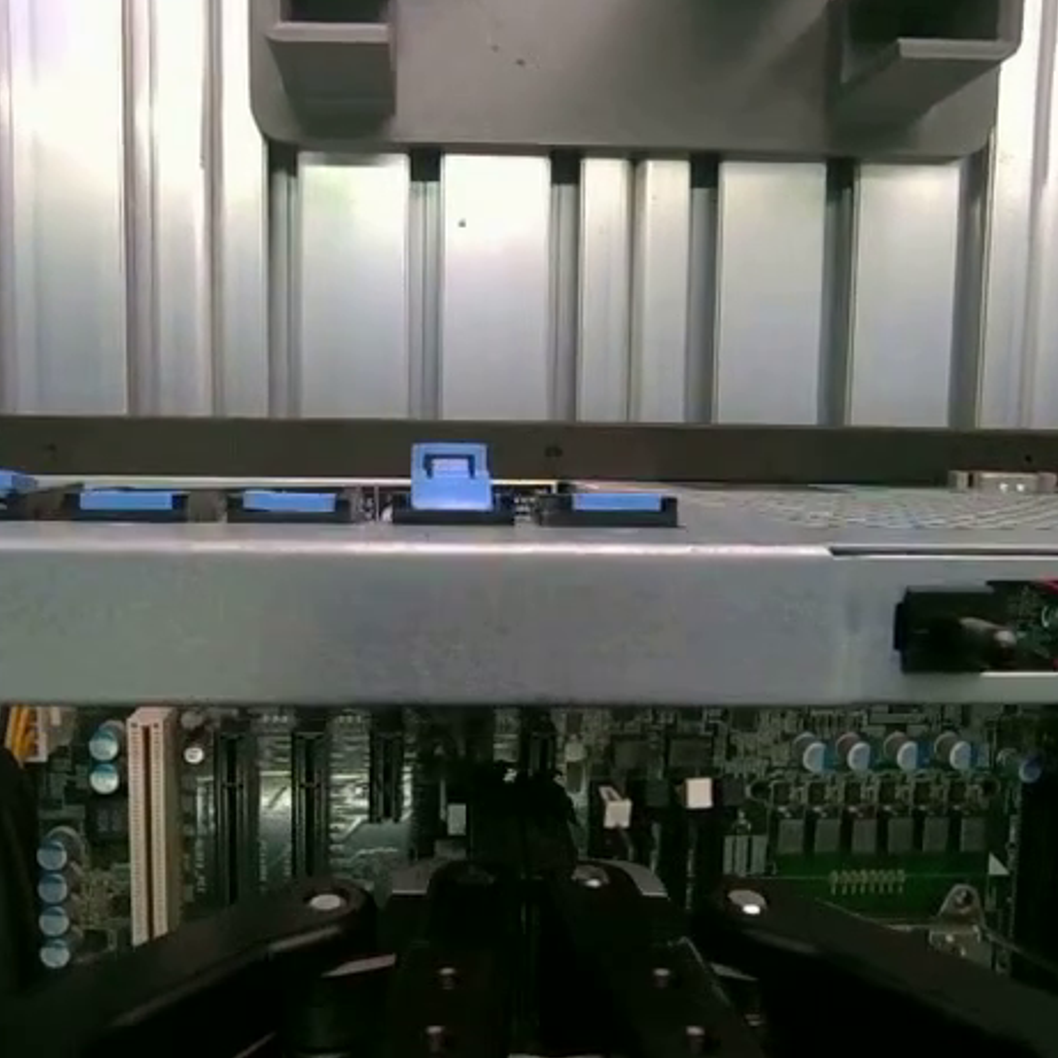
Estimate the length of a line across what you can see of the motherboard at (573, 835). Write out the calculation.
True span ≈ 27.0 cm
Endpoints: (44, 837), (1017, 835)
Apparent span = sqrt((1017 - 44)^2 + (837 - 835)^2) = 973 px
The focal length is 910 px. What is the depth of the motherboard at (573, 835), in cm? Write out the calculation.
Distance = focal length * true span / apparent span = 910 * 27.0 / 973 = 25.3 cm
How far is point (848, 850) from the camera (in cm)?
25.2
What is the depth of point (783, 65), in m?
0.248
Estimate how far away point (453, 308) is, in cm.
25.5
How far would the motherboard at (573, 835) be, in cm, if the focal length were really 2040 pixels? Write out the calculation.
Distance = focal length * true span / apparent span = 2040 * 27.0 / 973 = 56.6 cm
